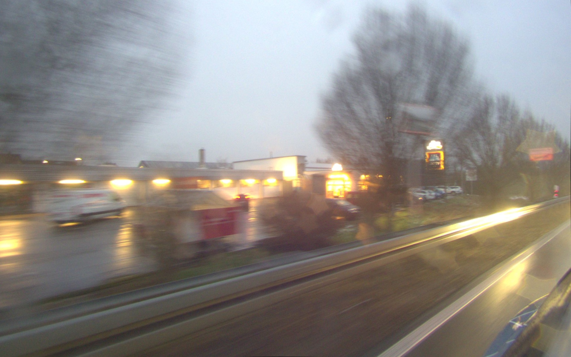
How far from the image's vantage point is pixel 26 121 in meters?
3.89

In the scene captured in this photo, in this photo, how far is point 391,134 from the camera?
9.23 metres

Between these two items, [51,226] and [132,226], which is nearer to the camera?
[132,226]

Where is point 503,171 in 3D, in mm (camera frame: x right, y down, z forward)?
(14039, -230, 18688)

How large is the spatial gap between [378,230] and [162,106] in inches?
642

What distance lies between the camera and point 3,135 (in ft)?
12.5

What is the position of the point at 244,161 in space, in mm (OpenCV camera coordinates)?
(-8672, -3169, 69365)

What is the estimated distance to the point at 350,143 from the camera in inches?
468

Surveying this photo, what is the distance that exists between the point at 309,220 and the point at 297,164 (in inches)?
1779

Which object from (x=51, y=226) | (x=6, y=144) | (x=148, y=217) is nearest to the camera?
(x=6, y=144)

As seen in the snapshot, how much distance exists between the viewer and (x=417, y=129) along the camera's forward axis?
21.5ft

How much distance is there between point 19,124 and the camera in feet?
12.6

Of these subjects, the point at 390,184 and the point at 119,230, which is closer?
the point at 119,230

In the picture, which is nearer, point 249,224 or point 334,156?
point 334,156

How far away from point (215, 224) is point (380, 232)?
446 inches

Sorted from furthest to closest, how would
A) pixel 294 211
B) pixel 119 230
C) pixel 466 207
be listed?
pixel 466 207
pixel 294 211
pixel 119 230

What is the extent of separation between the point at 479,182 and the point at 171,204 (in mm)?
20107

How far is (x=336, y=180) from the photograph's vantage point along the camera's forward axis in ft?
173

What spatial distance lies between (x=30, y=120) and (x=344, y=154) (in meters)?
9.31

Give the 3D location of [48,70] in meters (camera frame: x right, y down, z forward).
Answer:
(-2.62, -1.14, 3.32)

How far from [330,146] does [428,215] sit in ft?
63.3

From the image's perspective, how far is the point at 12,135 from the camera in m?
3.92

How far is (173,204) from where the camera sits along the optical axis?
8.56 m
